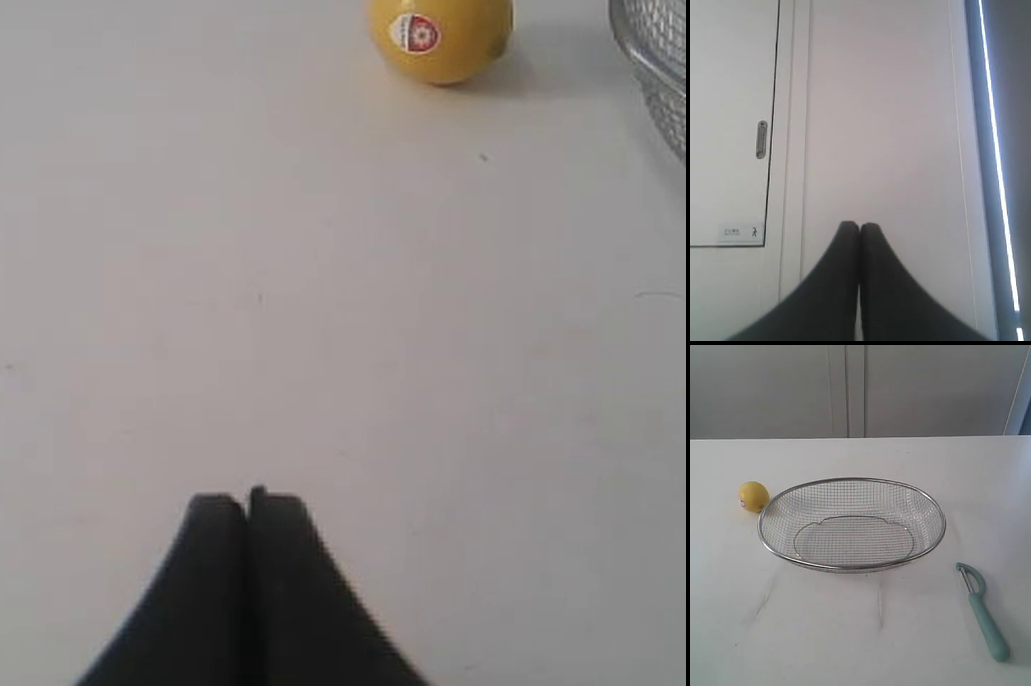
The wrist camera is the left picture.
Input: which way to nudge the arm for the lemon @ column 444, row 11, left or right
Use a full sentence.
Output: Measured against the claw, the lemon @ column 444, row 11 lies right.
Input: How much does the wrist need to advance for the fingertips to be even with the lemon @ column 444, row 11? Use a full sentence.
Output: The along-axis distance from the fingertips to the lemon @ column 444, row 11 works out to 32.7 centimeters.
